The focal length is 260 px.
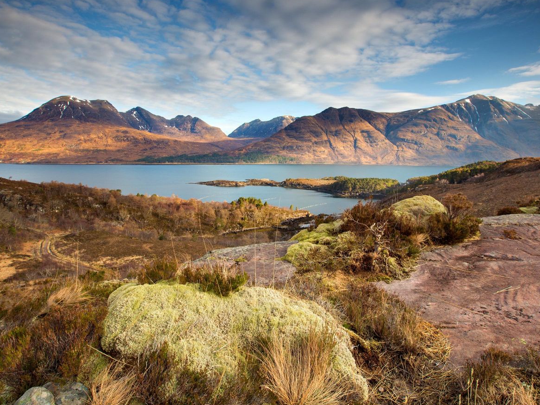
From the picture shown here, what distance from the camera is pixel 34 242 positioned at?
34.8m

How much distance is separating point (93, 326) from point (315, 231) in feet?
18.8

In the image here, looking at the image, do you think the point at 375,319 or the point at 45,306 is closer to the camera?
the point at 375,319

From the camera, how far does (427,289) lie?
4.20 metres

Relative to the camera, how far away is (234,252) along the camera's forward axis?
6.70 m

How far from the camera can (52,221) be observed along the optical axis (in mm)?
46264

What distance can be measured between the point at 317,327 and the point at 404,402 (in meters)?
0.86

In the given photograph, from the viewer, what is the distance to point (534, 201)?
10.4m

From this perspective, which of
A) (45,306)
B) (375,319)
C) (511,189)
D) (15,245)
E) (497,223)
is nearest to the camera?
(375,319)

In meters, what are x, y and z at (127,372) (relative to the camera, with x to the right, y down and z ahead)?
(-1.17, 1.41, 2.11)

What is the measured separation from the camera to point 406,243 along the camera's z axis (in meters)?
5.67

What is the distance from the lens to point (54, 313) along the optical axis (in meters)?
2.90

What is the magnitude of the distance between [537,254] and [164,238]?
4395 cm

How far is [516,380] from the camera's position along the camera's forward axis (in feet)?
6.94

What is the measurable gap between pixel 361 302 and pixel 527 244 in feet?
16.9

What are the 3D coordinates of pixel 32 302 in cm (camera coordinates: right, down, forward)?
(-421, 177, 452)

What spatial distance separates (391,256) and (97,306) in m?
5.06

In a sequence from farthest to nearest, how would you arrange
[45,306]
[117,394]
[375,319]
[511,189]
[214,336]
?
[511,189] > [45,306] > [375,319] > [214,336] > [117,394]

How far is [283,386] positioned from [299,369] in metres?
0.18

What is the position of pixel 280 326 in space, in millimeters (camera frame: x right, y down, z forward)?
(96, 1242, 2588)

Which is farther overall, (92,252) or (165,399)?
(92,252)

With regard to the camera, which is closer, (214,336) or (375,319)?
(214,336)

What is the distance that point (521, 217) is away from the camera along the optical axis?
8.00m
